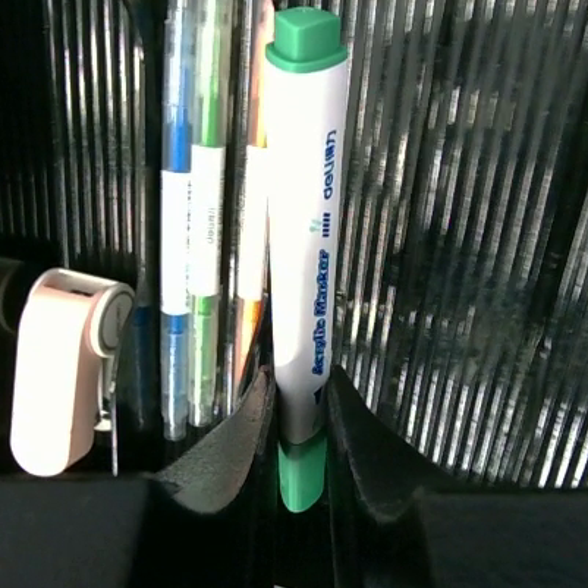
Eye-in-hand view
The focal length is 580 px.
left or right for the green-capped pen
left
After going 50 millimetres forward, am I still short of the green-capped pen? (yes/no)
Yes
